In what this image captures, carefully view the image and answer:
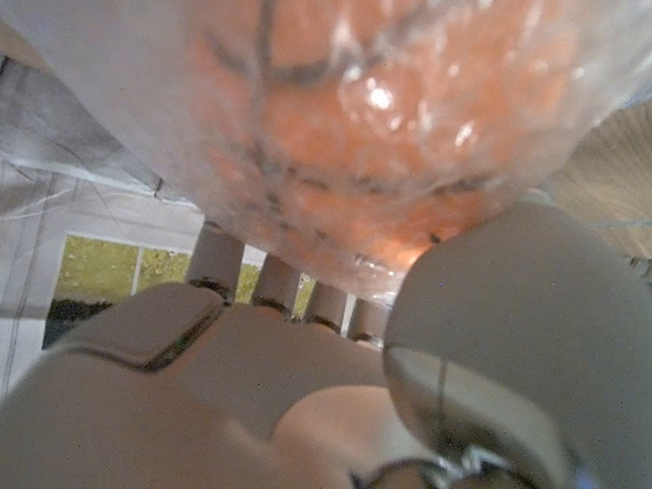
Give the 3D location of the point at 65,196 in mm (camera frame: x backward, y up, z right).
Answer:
(-359, 51, -302)

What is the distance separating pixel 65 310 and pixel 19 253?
7.3cm

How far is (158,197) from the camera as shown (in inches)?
15.74

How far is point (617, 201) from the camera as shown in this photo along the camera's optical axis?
13.36 inches

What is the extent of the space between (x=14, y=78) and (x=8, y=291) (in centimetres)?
21.3

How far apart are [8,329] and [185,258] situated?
0.591ft

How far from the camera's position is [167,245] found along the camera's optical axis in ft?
1.314

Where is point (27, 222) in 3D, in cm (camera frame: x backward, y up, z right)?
(-34.2, 2.3, -33.0)

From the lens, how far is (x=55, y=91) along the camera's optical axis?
14.03 inches

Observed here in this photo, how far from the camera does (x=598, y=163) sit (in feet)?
0.923

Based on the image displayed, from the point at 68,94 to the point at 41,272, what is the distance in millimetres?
192

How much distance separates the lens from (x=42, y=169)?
351 millimetres

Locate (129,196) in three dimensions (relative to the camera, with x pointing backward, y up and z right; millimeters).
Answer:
(-385, 55, -246)

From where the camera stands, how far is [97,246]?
1.205 feet

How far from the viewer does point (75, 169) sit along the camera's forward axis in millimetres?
363

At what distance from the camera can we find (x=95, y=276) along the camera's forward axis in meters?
0.363
